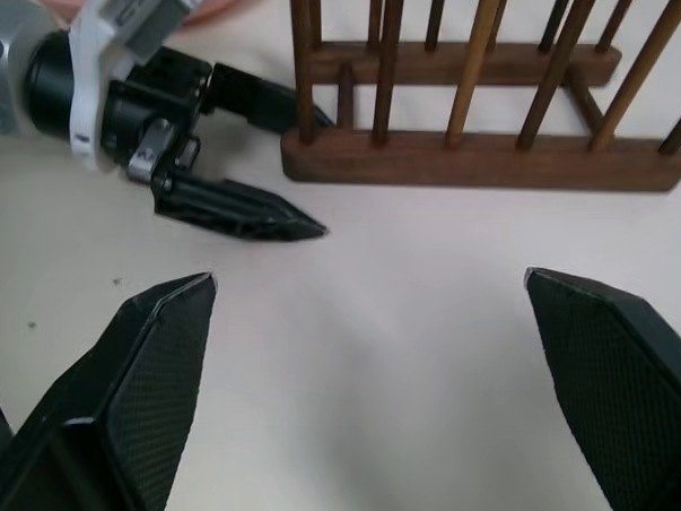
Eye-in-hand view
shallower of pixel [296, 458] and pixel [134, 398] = pixel [134, 398]
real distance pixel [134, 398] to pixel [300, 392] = 0.120m
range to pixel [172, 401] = 0.074m
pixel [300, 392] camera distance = 0.176m
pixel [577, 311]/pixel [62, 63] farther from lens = pixel [62, 63]
